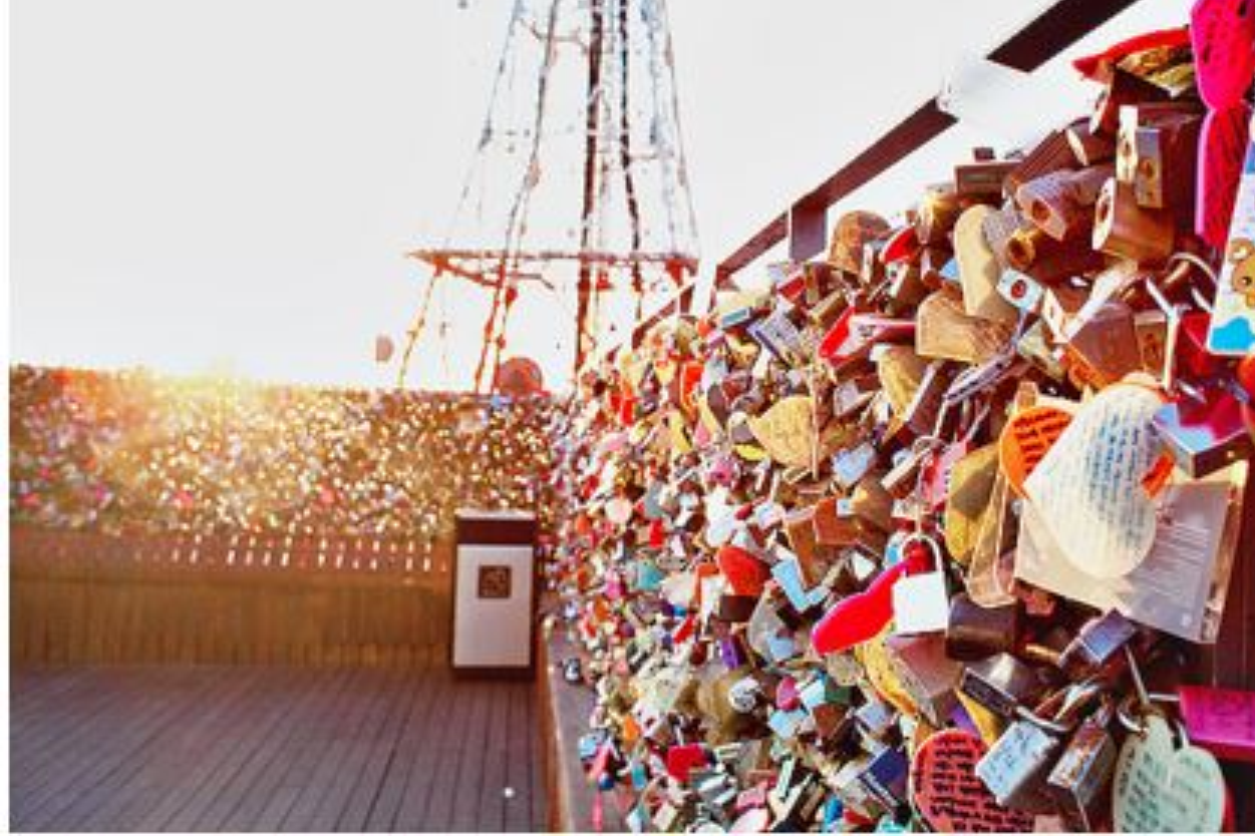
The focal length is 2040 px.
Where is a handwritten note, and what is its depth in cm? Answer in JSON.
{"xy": [1160, 572], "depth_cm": 95.1}
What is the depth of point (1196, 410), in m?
0.892
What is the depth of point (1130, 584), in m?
0.971
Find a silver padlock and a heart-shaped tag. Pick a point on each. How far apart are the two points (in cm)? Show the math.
Silver padlock: at (1033, 747), depth ≈ 100.8 cm
Heart-shaped tag: at (1103, 482), depth ≈ 95.9 cm
Difference across the image ≈ 13.7 cm
Depth difference = 100.8 - 95.9 = 4.9 cm
Total distance = √(difference across the image² + depth difference²) = √(13.7² + 4.9²) = 14.5 cm
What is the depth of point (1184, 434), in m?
0.886
